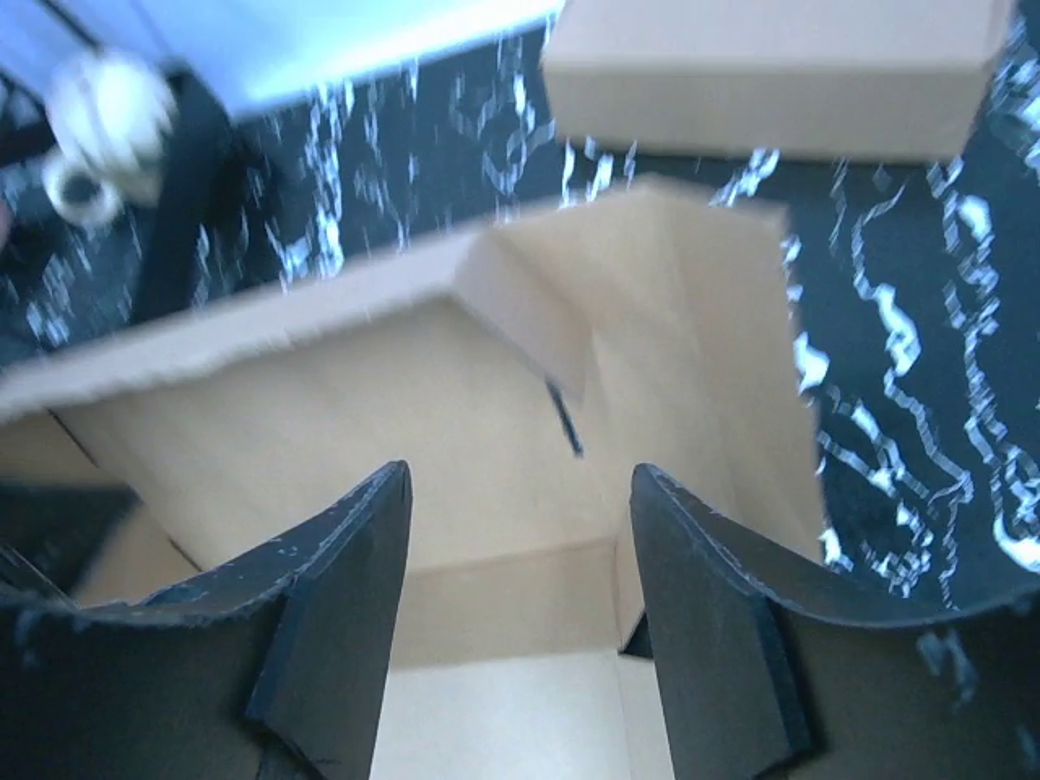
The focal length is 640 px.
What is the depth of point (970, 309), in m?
0.335
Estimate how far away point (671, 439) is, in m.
0.288
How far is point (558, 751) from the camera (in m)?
0.280
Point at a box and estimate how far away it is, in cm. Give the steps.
Pixel: (814, 80)
Edges: (546, 81), (988, 81)
Span in the image = 988 - 546 = 442 px
Actual span: about 25.2 cm
Depth = focal length * actual span / span in the image = 640 * 25.2 / 442 = 36.5 cm
